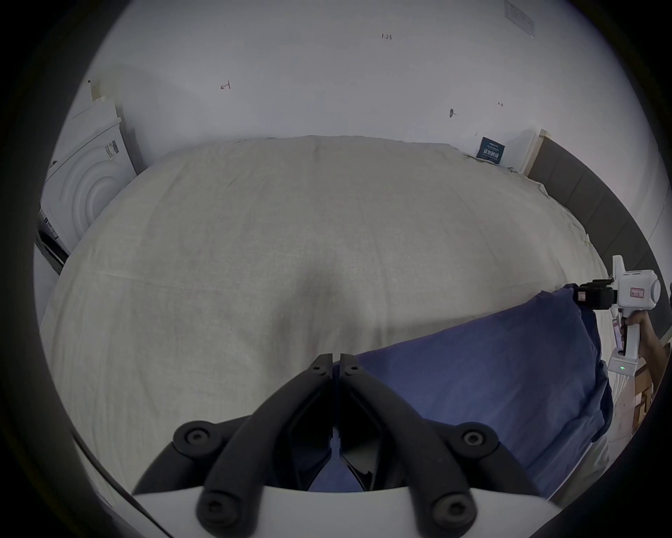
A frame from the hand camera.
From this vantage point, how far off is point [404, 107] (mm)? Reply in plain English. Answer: The estimated depth of point [404, 107] from the camera is 619 mm.
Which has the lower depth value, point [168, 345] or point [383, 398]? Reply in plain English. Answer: When point [168, 345] and point [383, 398] are compared by distance to the camera, the closer is point [383, 398].
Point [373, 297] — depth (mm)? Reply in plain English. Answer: The distance from the camera to point [373, 297] comes out to 225 mm.
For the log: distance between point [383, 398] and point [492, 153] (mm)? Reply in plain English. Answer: The distance separating point [383, 398] and point [492, 153] is roughly 1248 mm.
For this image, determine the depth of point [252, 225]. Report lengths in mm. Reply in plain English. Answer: In camera coordinates, point [252, 225] has a depth of 291 mm.
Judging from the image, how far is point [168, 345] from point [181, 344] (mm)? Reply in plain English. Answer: The Euclidean distance from point [168, 345] to point [181, 344] measures 22 mm.
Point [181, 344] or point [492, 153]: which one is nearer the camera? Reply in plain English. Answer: Weighing point [181, 344] against point [492, 153] for camera distance, the nearer is point [181, 344].
